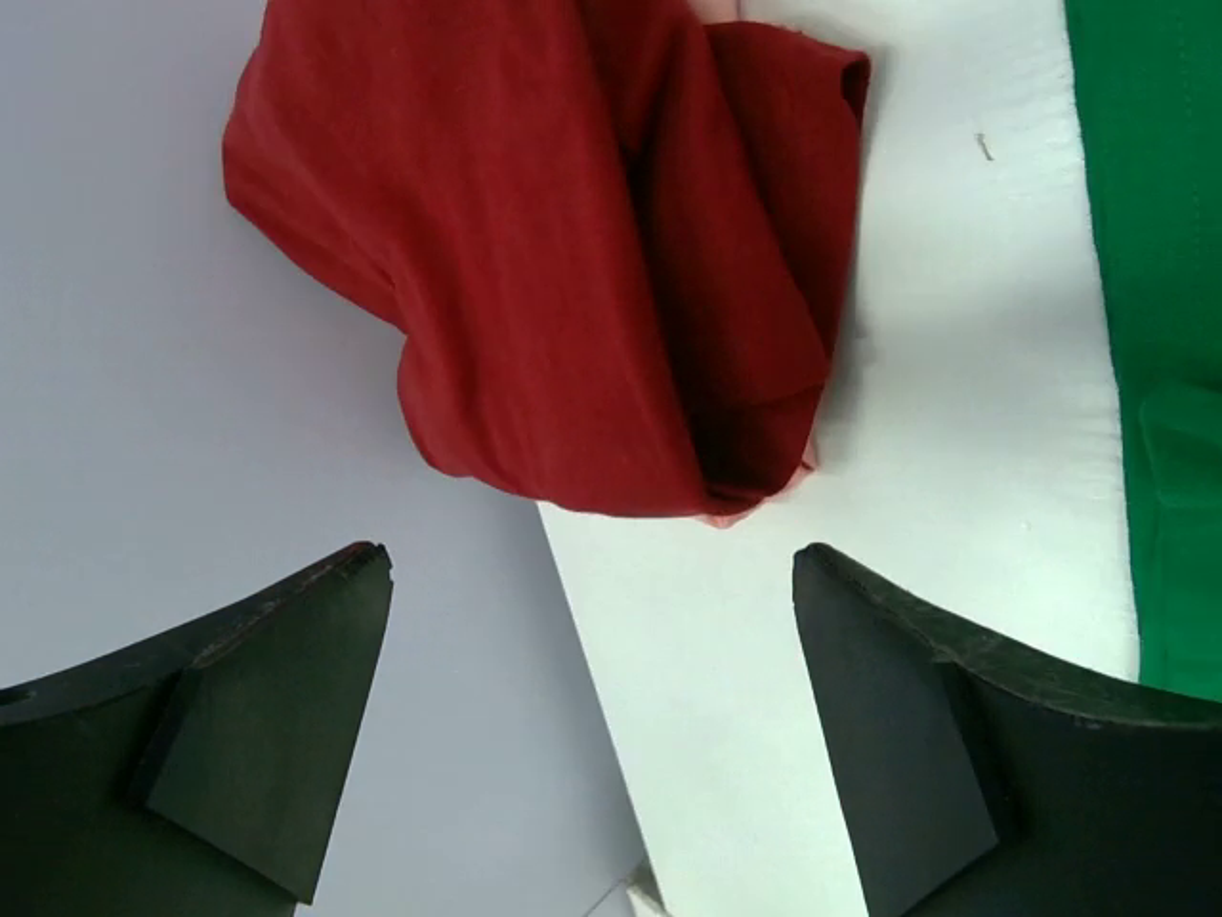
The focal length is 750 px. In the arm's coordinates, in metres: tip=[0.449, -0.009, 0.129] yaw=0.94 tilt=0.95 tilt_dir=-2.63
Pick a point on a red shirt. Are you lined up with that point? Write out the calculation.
Red shirt: pixel (573, 249)
Spot straight below the gripper: (905, 398)
Offset right in the image ~ -0.069 m
Offset up in the image ~ 0.038 m
Image right, in the arm's axes = (cos(yaw), sin(yaw)) = (cos(0.94), sin(0.94)) = (0.590, 0.808)
Image up, in the arm's axes = (-sin(yaw), cos(yaw)) = (-0.808, 0.590)
Move = offset right * image right + offset up * image up = -0.069 * (0.590, 0.808) + 0.038 * (-0.808, 0.590) = (-0.071, -0.033) m
Target = tip + move = (0.449, -0.009) + (-0.071, -0.033) = (0.378, -0.042) m
Distance to move = sqrt((-0.071)**2 + (-0.033)**2) = 0.078 m
Lined up (within 0.02 m)? 0.078 >= 0.02, so no
